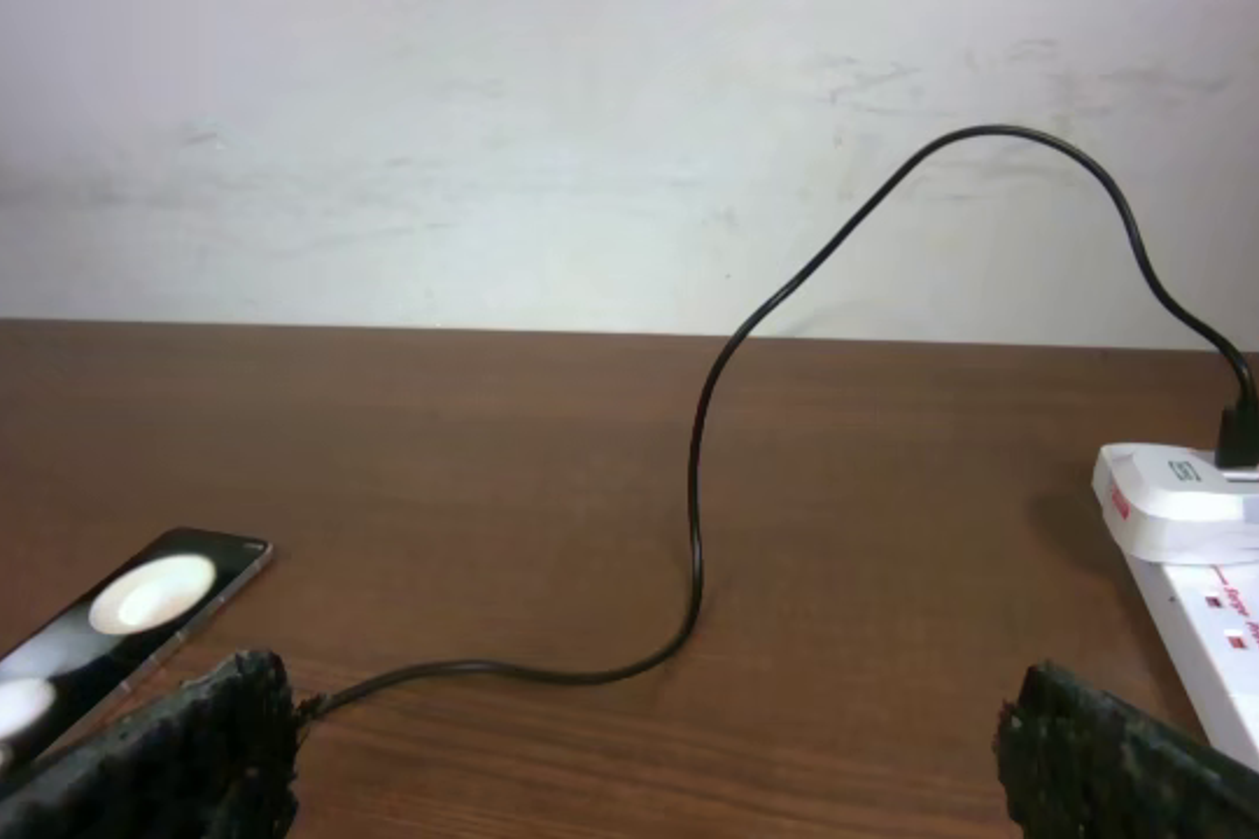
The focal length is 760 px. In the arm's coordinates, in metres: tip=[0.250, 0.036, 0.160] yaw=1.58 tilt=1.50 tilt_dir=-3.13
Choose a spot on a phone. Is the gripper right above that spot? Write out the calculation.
Phone: at (40, 695)
Going straight down, the gripper lands: below the picture
Error right in the picture ≈ -0.277 m
Error up in the picture ≈ 0.159 m
Picture right, in the arm's axes = (cos(yaw), sin(yaw)) = (cos(1.58), sin(1.58)) = (-0.009, 1.000)
Picture up, in the arm's axes = (-sin(yaw), cos(yaw)) = (-1.000, -0.009)
Move = error right × picture right + error up × picture up = -0.277 × (-0.009, 1.000) + 0.159 × (-1.000, -0.009) = (-0.157, -0.278) m
New position = tip + move = (0.250, 0.036) + (-0.157, -0.278) = (0.093, -0.242) m
Distance to move = √((-0.157)² + (-0.278)²) = 0.319 m
Lined up (within 0.02 m)? 0.319 ≥ 0.02, so no
